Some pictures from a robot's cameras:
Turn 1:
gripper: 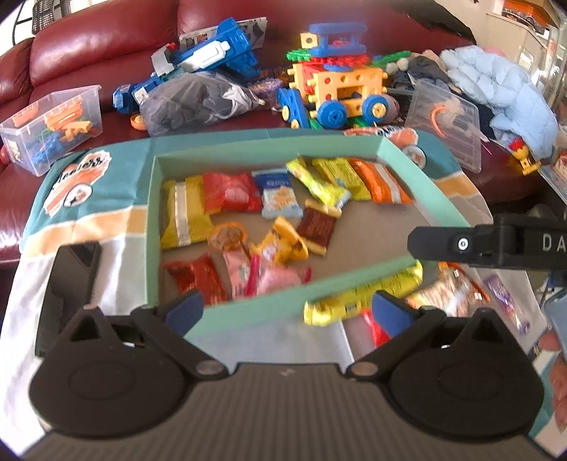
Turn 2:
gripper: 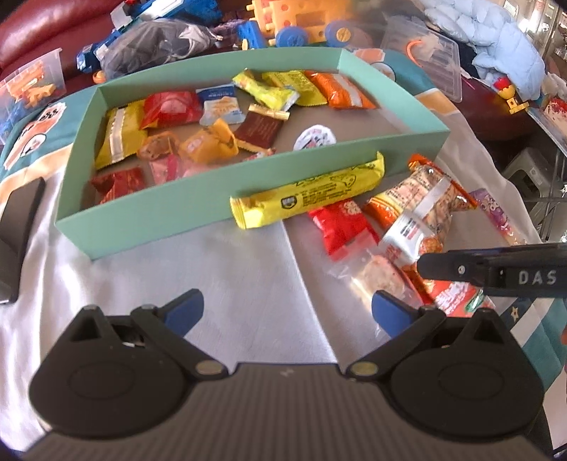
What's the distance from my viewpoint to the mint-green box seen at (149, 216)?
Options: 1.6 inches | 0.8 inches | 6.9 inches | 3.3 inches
6.9 inches
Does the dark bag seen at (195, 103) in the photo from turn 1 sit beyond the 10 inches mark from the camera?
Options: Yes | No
Yes
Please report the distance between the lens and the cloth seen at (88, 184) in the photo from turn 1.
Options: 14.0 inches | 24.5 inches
14.0 inches
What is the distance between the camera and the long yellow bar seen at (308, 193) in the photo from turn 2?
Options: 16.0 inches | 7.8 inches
7.8 inches
